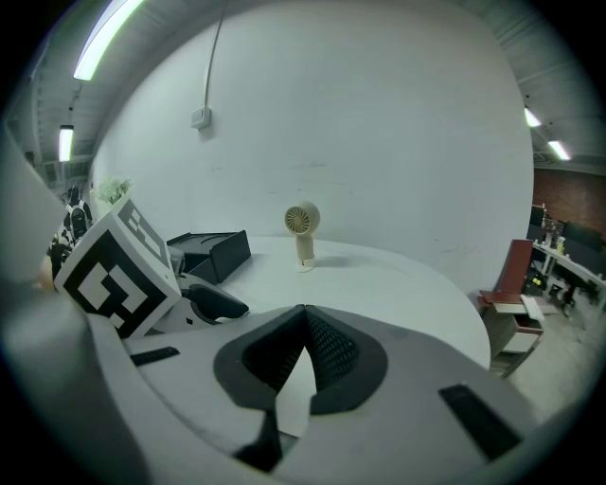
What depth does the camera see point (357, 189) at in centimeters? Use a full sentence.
In camera coordinates, point (357, 189) has a depth of 49.7cm.
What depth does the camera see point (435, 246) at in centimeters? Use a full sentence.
In camera coordinates, point (435, 246) has a depth of 50.6cm.
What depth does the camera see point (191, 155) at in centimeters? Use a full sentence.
In camera coordinates, point (191, 155) has a depth of 54.7cm.
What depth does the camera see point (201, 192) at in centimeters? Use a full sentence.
In camera coordinates, point (201, 192) has a depth of 60.0cm.
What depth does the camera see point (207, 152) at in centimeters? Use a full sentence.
In camera coordinates, point (207, 152) has a depth of 53.3cm.
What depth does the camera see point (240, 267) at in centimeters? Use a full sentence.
In camera coordinates, point (240, 267) has a depth of 34.9cm.
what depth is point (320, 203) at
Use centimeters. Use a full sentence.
Judging by eye, point (320, 203) is 53.4cm from the camera.
